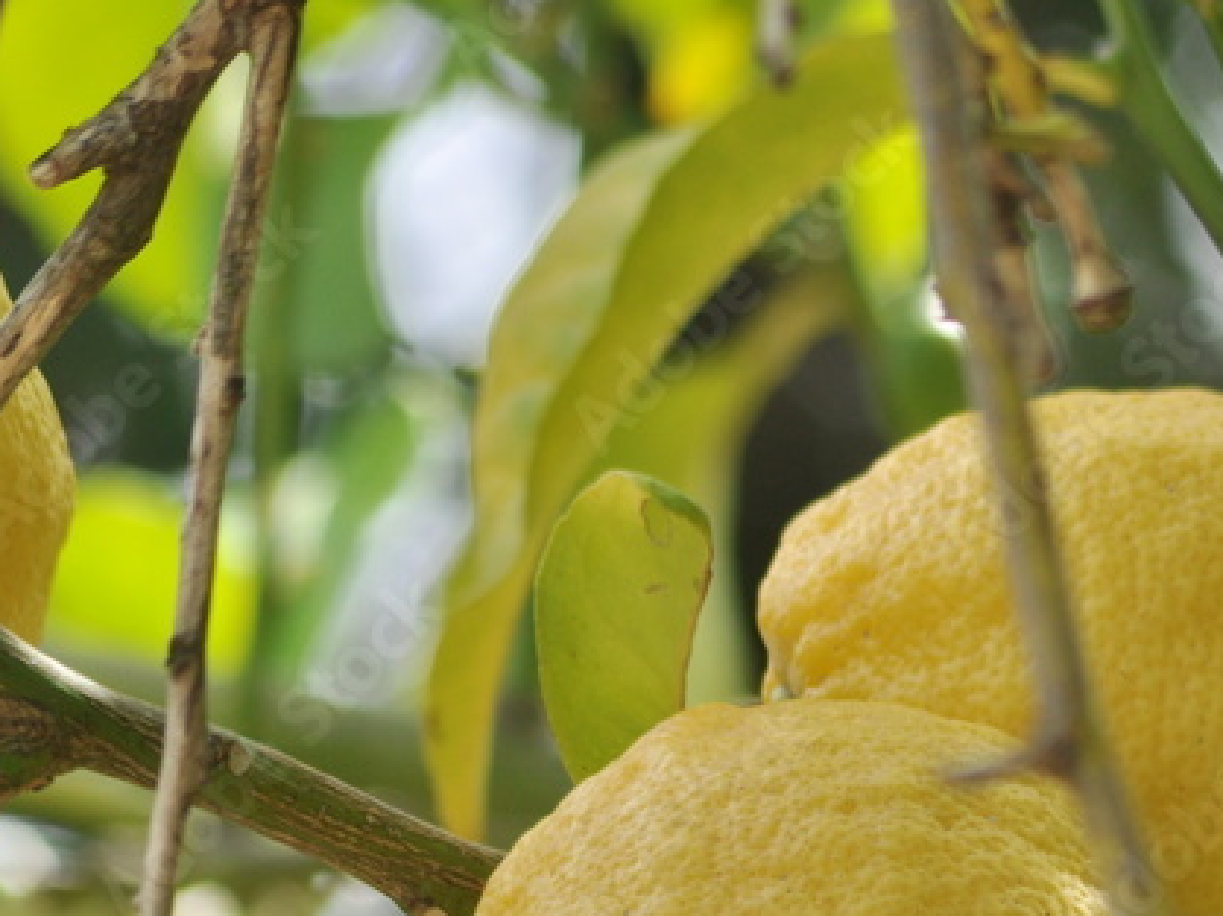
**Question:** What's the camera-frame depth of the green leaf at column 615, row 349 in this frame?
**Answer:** 47.9 cm

